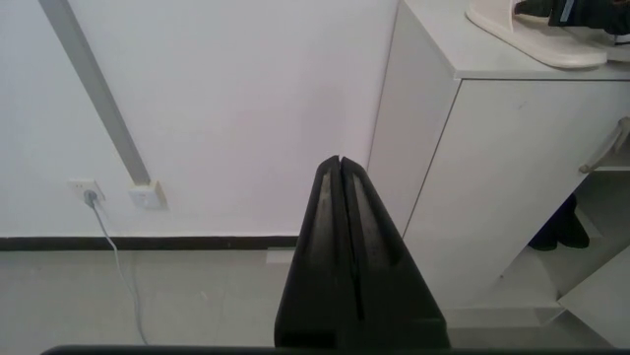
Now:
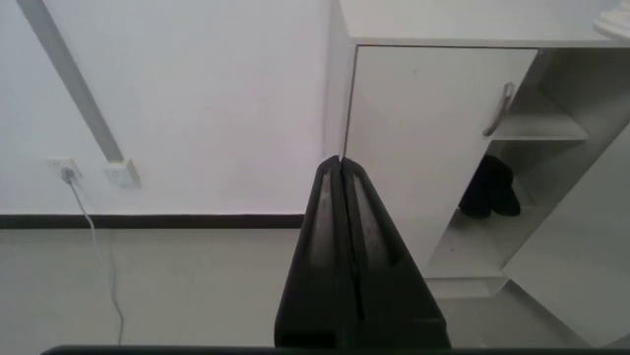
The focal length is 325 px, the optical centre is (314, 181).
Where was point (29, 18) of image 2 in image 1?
[60, 37]
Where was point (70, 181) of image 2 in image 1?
[92, 204]
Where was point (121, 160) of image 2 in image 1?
[148, 182]
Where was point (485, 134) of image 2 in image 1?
[582, 171]
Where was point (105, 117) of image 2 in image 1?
[134, 139]
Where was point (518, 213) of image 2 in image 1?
[586, 245]
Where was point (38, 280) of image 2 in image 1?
[59, 307]
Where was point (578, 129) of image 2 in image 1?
out of view
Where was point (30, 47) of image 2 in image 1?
[58, 68]
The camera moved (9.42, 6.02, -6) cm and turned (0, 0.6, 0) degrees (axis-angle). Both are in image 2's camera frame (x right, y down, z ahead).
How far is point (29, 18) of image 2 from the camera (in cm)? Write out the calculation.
Same point in image 1: (60, 37)
Lens distortion: small
Without the rotation = (60, 37) rotated by (0, -0.6, 0) degrees = (54, 36)
Disparity in x = 54 - 29 = 25 px
Pixels from centre = 54 - 314 = -260 px
Depth = (focal length · move right - pixels from centre · move ahead) / disparity = (325 · 9.42 - (-260) · (-6)) / 25 = (3061.5 - 1560) / 25 = 1501.5 / 25 = 60.1 cm
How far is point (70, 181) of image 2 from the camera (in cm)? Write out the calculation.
Same point in image 1: (92, 204)
Lens distortion: small
Without the rotation = (92, 204) rotated by (0, -0.6, 0) degrees = (87, 204)
Disparity in y = 204 - 181 = 23 px
Pixels from centre = 204 - 181 = 23 px
Depth = (focal length · move down - pixels from centre · move ahead) / disparity = (325 · 6.02 - 23 · (-6)) / 23 = (1956.5 - (-138)) / 23 = 2094.5 / 23 = 91.1 cm
